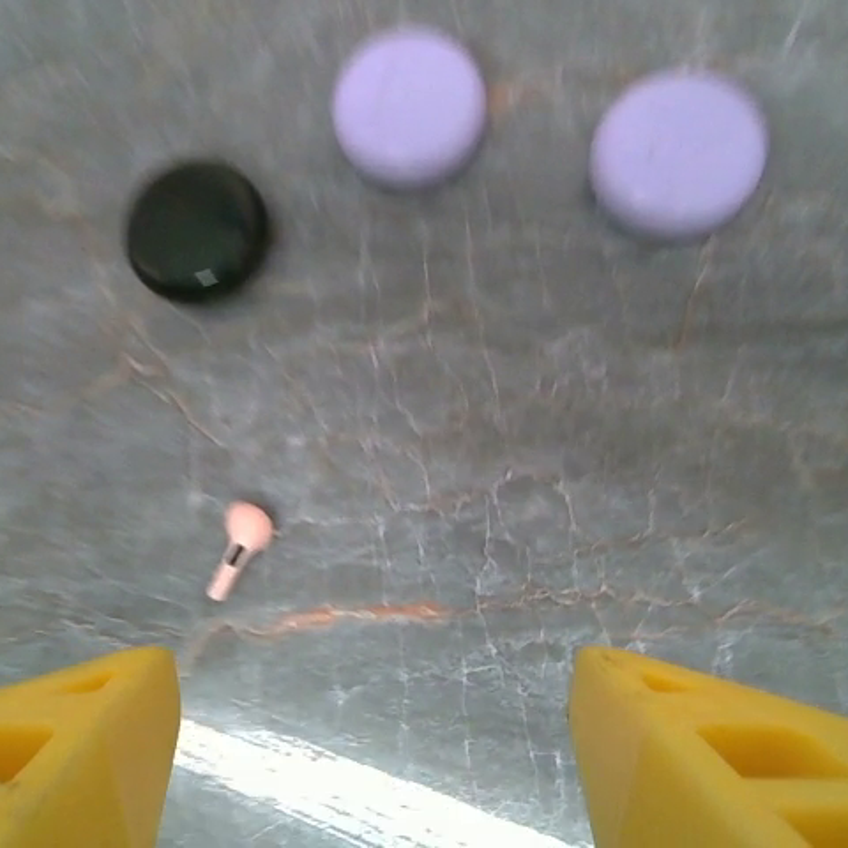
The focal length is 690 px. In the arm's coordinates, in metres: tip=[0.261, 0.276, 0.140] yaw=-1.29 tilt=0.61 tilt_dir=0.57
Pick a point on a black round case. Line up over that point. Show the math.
Black round case: at (200, 232)
Spot straight below the gripper: (450, 583)
Gap right in the picture ≈ -0.075 m
Gap up in the picture ≈ 0.110 m
Picture right, in the arm's axes = (cos(yaw), sin(yaw)) = (cos(-1.29), sin(-1.29)) = (0.277, -0.961)
Picture up, in the arm's axes = (-sin(yaw), cos(yaw)) = (0.961, 0.277)
Move = gap right × picture right + gap up × picture up = -0.075 × (0.277, -0.961) + 0.110 × (0.961, 0.277) = (0.085, 0.103) m
Goal = tip + move = (0.261, 0.276) + (0.085, 0.103) = (0.346, 0.379) m
Distance to move = √(0.085² + 0.103²) = 0.134 m
Lined up before moving (within 0.02 m)? 0.134 ≥ 0.02, so no
